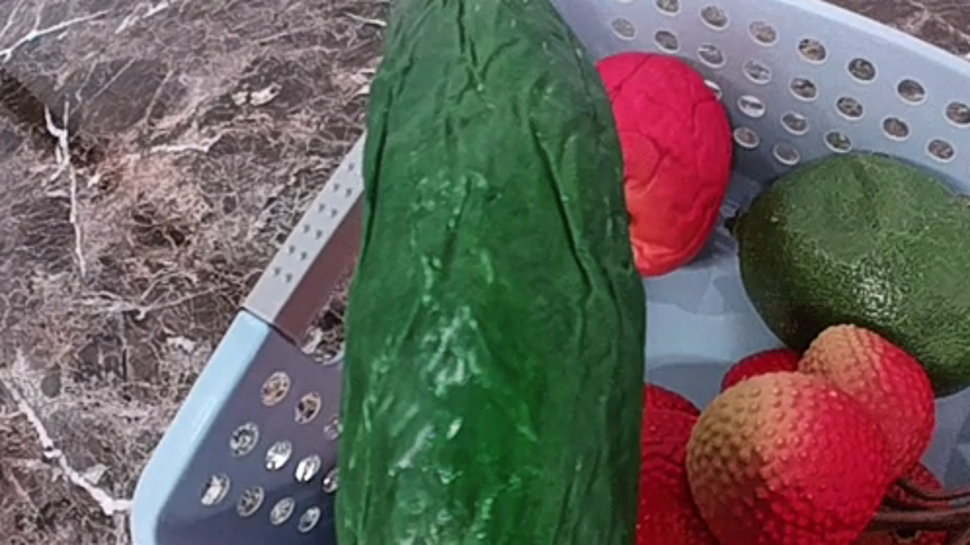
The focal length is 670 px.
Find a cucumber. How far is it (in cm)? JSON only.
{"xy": [494, 407], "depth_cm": 6.5}
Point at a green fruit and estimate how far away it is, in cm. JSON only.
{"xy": [861, 241], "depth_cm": 14.3}
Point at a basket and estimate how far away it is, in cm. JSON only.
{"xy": [814, 81], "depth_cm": 16.0}
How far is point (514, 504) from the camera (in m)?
0.06
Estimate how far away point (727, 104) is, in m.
0.19
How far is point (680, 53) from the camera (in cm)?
18.2
